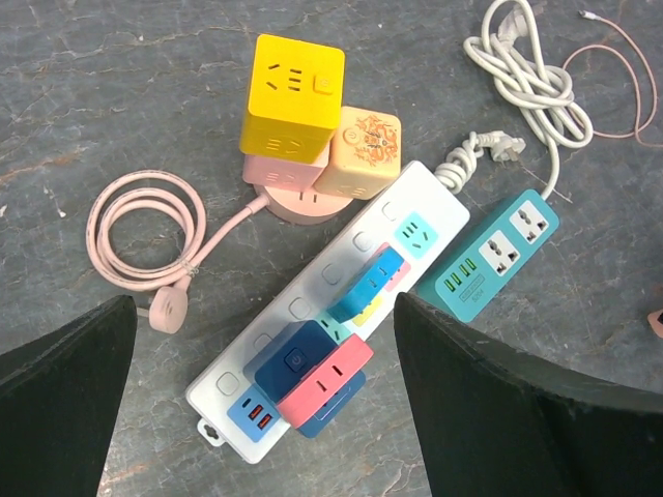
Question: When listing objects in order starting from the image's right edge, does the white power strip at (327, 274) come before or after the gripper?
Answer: Before.

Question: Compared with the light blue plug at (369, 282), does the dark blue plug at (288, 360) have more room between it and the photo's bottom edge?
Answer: No.

